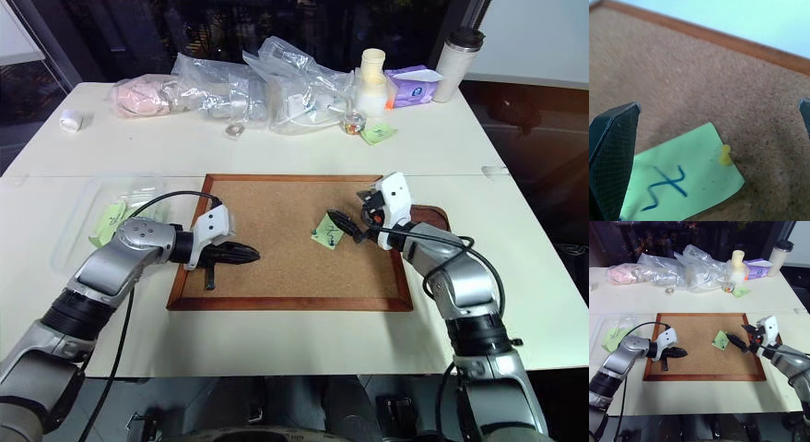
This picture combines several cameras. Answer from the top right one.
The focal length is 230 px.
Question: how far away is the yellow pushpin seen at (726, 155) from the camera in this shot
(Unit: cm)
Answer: The depth is 15 cm.

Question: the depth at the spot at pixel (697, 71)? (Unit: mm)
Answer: Somewhere near 202 mm.

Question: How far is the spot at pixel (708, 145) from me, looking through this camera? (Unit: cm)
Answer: Depth: 15 cm.

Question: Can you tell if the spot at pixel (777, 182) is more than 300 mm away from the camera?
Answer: No.

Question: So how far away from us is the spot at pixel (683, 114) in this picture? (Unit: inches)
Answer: That's 7 in.

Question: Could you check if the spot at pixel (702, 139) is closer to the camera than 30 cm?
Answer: Yes.

